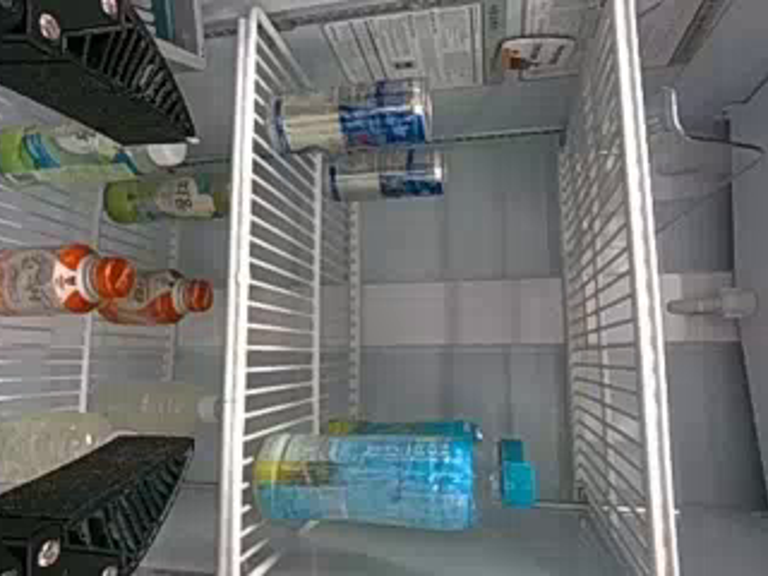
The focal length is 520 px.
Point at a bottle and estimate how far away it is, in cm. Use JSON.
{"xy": [34, 282], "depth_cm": 45.3}
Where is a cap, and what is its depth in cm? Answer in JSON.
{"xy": [114, 270], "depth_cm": 46.6}
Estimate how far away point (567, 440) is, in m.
0.651
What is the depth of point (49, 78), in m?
0.125
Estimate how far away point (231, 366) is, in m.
0.372
